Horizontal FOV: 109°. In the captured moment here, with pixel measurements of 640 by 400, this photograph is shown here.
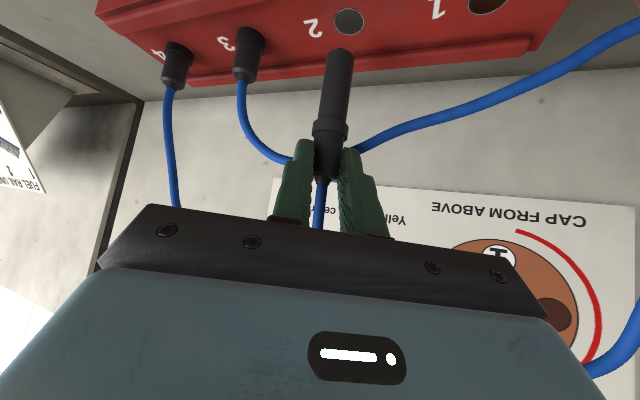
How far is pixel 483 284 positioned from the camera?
6.5cm

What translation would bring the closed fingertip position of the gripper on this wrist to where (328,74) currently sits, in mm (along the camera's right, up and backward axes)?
(1, 50, 6)

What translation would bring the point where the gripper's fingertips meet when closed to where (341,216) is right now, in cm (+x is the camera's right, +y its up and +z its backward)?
(0.7, -3.6, 3.2)

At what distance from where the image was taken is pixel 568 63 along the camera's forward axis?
0.107m

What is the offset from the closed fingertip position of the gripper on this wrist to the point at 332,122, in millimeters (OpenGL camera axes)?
(3, 18, 13)

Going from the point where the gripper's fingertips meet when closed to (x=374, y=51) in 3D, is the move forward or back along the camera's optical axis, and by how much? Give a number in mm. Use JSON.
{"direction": "forward", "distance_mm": 29}

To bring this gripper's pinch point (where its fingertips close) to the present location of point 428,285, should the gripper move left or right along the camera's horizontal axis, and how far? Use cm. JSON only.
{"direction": "right", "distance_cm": 2.5}

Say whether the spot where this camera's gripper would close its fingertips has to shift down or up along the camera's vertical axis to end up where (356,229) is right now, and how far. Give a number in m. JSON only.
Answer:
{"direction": "down", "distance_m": 0.039}

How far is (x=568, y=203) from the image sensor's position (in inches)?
10.74

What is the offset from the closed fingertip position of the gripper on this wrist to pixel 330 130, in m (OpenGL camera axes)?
(0.002, 0.013, 0.013)

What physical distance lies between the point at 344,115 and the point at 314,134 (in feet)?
0.072

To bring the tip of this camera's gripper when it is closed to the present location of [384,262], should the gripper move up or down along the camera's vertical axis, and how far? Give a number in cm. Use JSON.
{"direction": "down", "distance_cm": 4.5}

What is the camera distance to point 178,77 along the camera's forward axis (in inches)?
8.10

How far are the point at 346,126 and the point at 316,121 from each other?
0.019m

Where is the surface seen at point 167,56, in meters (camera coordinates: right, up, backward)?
(-0.134, 0.126, -0.204)

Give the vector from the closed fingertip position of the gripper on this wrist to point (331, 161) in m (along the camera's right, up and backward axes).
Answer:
(0.003, -0.005, 0.013)

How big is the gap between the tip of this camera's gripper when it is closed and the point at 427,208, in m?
0.230

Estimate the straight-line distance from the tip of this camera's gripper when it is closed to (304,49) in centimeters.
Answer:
10.3

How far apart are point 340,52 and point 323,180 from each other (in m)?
0.080

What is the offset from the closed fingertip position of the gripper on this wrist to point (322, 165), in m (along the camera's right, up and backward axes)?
(-0.002, -0.007, 0.014)
